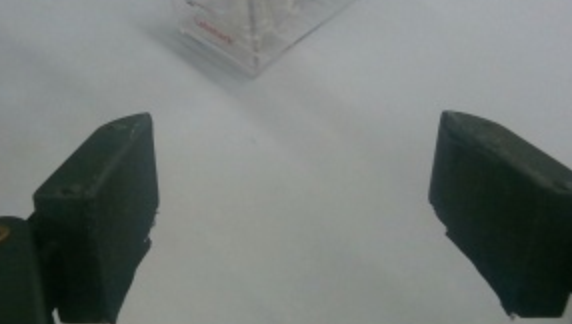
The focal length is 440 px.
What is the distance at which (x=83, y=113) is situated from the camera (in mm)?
260

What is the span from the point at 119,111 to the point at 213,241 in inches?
4.28

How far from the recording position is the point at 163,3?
1.073 ft

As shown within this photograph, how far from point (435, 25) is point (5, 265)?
30.7 cm

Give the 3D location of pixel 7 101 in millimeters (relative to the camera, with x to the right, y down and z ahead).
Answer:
(-178, -39, 266)

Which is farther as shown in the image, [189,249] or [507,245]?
[189,249]

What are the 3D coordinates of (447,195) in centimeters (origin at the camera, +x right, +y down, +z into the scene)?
(3.5, 0.7, 9.7)

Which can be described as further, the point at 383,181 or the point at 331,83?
the point at 331,83

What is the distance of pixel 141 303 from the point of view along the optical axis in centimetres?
19.3

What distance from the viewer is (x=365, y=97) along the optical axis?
0.27m

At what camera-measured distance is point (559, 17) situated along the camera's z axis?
0.31 m

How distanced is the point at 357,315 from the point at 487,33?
218mm

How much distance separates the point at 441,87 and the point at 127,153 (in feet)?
0.76

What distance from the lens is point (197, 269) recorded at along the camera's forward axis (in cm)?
20.2

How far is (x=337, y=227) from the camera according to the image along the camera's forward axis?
216 millimetres

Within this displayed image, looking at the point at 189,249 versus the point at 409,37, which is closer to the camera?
the point at 189,249

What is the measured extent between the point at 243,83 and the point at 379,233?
0.13 m

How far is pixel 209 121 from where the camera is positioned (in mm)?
257

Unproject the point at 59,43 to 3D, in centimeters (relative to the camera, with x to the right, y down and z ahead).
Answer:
(-16.3, -8.5, 29.9)

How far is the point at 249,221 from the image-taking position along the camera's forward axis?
0.22 m

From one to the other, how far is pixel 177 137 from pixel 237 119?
0.120 feet

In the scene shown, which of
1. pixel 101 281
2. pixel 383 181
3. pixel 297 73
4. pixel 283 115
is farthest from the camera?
pixel 297 73

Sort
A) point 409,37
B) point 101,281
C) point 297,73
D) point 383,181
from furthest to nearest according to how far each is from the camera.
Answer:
point 409,37 > point 297,73 > point 383,181 > point 101,281
